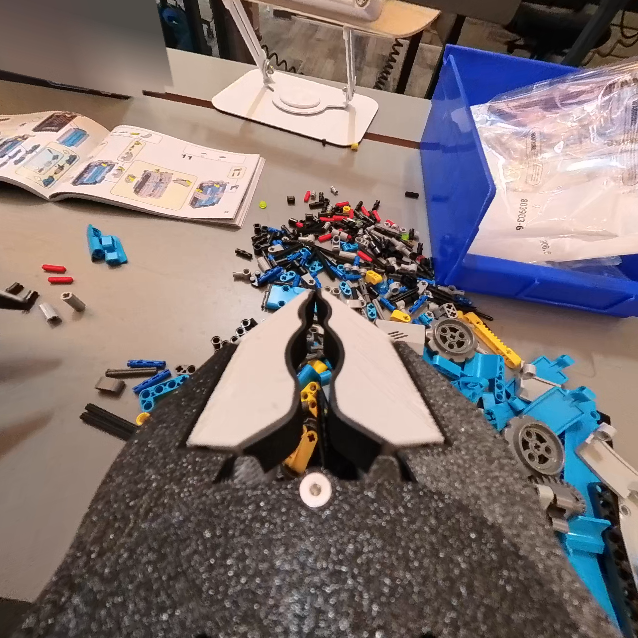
Prompt: Please give distance of point (591, 120) from point (211, 299). [millimeters] Just the number.
Response: 362

Prompt: Which is at less depth: point (408, 432) or point (557, 212)?
Response: point (408, 432)

Prompt: Compute the depth of point (591, 120) in camera coordinates. [millimeters] Just the number.
Response: 232

Prompt: If I'm looking through this camera, how far away is point (115, 446)? [millimeters] Just the number.
Response: 165

Prompt: Where along the depth axis is point (370, 184), counting from the camera? [millimeters] Just the number.
Response: 331

